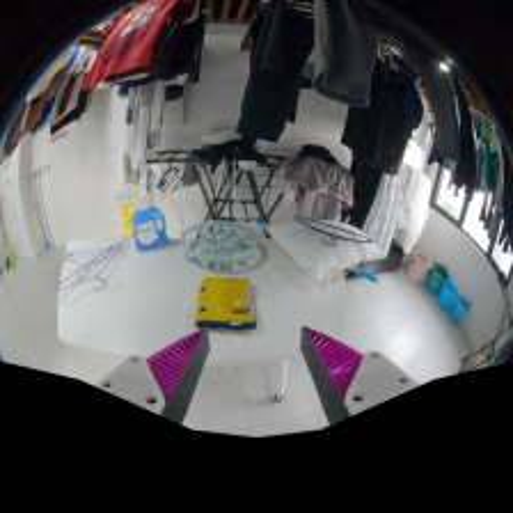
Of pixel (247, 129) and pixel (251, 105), pixel (247, 129) is lower.
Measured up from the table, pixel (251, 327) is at 21 mm.
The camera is 468 mm above the table.
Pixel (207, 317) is 30 mm above the table.
